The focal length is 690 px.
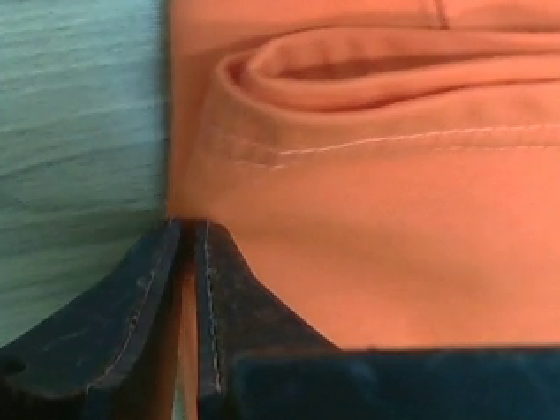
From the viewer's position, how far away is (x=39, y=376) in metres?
0.070

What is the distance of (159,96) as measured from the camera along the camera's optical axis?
0.464ft

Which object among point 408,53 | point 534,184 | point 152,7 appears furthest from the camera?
point 534,184

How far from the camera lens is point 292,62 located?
0.479 feet

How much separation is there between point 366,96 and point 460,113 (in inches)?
0.96

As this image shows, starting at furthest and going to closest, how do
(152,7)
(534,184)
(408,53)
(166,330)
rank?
(534,184), (408,53), (152,7), (166,330)

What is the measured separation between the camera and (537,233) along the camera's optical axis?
181 mm

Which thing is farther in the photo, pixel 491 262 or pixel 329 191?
pixel 491 262

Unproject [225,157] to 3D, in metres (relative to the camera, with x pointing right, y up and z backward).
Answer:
(-0.012, 0.011, -0.147)

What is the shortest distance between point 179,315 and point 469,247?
77 millimetres

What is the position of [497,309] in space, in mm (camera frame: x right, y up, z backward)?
(55, -25, -186)

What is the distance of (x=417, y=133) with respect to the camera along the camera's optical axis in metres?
0.160

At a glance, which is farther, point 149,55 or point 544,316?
point 544,316

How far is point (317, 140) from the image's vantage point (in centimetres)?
15.0

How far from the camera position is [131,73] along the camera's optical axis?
13.8 cm

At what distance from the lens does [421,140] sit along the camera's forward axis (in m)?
0.161

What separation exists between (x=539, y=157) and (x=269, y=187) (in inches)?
2.74

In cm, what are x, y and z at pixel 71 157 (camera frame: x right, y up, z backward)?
(-4.3, 1.1, -13.9)

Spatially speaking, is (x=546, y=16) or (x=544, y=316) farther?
(x=544, y=316)

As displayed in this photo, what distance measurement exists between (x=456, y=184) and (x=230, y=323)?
93mm

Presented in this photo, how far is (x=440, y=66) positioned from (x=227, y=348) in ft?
0.326

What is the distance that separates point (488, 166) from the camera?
0.556ft
